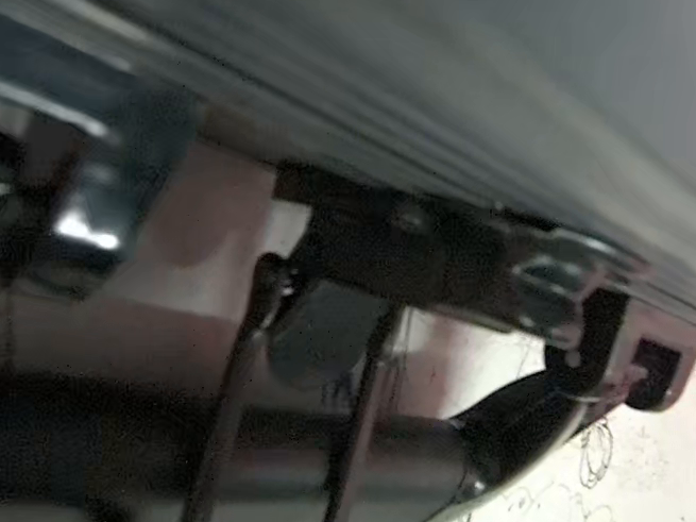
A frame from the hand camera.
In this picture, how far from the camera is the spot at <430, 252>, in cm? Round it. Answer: 8 centimetres.
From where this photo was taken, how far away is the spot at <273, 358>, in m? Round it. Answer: 0.11 metres.
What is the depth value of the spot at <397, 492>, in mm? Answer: 128 millimetres.
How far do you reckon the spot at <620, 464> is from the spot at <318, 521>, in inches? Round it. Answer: 6 inches.
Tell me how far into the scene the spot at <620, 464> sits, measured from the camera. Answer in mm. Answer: 235 millimetres.
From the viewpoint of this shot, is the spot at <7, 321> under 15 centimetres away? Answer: Yes.
